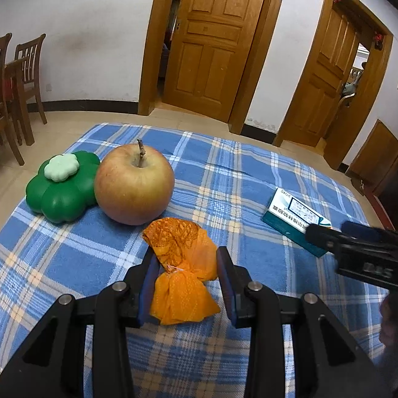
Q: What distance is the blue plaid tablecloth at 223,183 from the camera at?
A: 230 mm.
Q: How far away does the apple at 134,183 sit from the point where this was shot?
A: Approximately 129 mm.
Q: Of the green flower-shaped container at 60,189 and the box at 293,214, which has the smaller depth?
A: I'd say the green flower-shaped container.
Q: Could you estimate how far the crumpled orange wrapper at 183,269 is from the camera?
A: Maybe 106 mm.
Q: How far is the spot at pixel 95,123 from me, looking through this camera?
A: It's 1376 mm away.
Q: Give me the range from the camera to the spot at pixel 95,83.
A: About 1343 mm.
